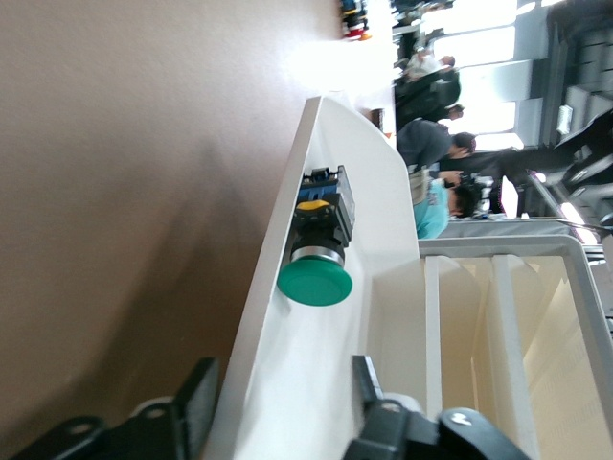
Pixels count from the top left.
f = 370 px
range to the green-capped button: 185mm
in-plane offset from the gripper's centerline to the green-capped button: 12mm to the right, 36mm up
